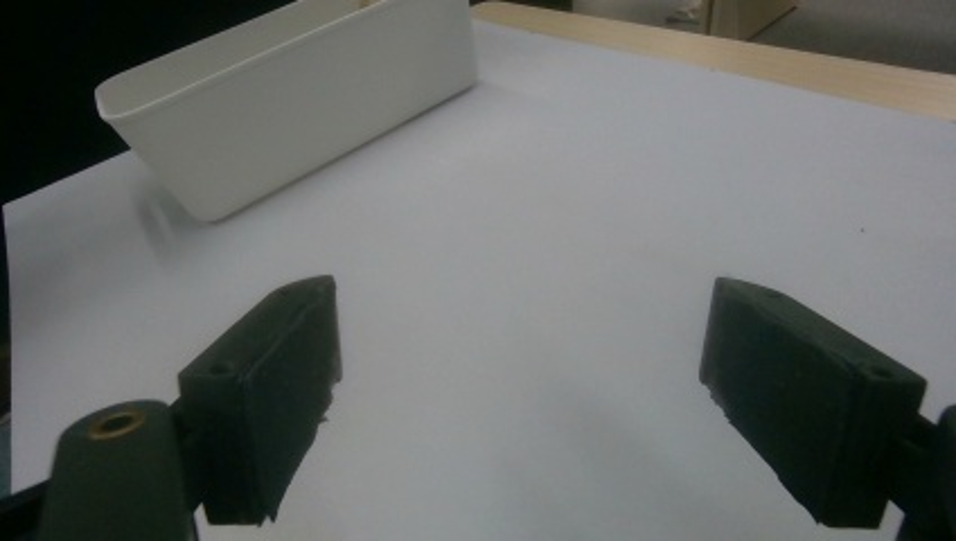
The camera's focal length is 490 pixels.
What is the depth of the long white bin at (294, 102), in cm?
36.1
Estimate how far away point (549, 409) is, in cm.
20.9
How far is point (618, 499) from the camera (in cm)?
17.8
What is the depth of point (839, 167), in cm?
27.2
